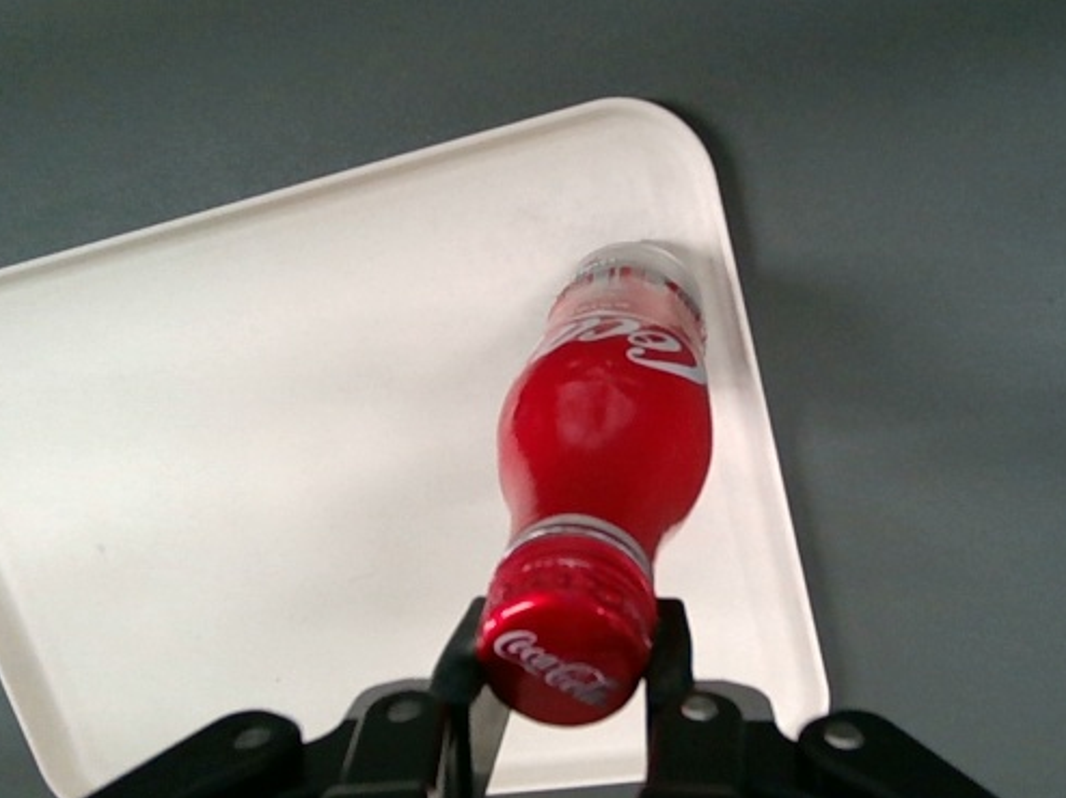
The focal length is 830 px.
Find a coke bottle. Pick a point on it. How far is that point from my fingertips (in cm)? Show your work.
Where the fingertips would meet: pixel (564, 646), depth ~ 15.5 cm
Coke bottle: pixel (607, 436), depth ~ 15.6 cm
Ahead = object depth - fingertip depth = 15.6 - 15.5 = 0.1 cm
Right of the fingertips ~ 0.8 cm
Down from the fingertips ~ -3.9 cm
Straight-line distance = sqrt(ahead**2 + right**2 + down**2) = sqrt(0.1**2 + 0.8**2 + (-3.9)**2) = 4.0 cm
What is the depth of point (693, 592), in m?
0.323
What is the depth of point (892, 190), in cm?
27.9
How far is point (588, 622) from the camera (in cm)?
12.0
